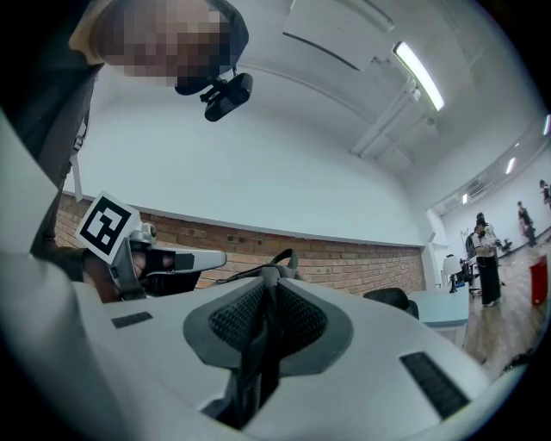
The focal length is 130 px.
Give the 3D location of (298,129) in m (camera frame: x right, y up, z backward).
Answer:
(0.315, 1.069, -1.396)

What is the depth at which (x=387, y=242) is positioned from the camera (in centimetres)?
109.5

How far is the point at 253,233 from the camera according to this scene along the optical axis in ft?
2.845

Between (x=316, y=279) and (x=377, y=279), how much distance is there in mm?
777

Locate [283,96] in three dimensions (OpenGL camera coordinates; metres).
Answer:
(0.142, 1.524, -1.296)

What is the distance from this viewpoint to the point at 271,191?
890 millimetres

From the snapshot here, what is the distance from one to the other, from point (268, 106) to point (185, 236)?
1776mm

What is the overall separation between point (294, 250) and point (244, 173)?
2.144 ft

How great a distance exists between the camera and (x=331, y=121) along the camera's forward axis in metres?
1.532

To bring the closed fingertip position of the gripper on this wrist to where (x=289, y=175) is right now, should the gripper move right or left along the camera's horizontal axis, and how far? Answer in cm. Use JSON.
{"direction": "right", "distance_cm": 14.5}

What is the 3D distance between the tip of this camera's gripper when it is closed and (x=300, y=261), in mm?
842

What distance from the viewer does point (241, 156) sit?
3.113 ft

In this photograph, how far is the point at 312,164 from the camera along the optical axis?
1.168m

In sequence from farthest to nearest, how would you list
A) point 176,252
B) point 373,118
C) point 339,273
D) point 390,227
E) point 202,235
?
point 373,118 > point 390,227 > point 339,273 > point 202,235 > point 176,252

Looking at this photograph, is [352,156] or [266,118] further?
[352,156]

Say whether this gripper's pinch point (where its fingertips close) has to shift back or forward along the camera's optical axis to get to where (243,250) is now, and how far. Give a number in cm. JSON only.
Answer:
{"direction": "forward", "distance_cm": 69.6}

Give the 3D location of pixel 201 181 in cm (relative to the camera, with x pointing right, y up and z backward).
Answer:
(-45.9, 23.3, -76.4)

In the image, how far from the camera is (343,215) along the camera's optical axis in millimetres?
1016

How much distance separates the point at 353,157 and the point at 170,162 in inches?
83.12

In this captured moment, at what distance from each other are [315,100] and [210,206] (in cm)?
182.5

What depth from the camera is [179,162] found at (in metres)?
0.770

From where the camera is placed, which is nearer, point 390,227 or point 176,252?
point 176,252

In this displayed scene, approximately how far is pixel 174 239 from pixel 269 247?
61.1 centimetres

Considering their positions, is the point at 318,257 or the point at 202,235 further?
the point at 318,257

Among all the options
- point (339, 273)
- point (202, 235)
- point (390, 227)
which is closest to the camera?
point (202, 235)

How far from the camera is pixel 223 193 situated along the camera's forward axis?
77.7 cm

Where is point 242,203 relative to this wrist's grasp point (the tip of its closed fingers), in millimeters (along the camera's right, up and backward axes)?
(-178, 138, -680)
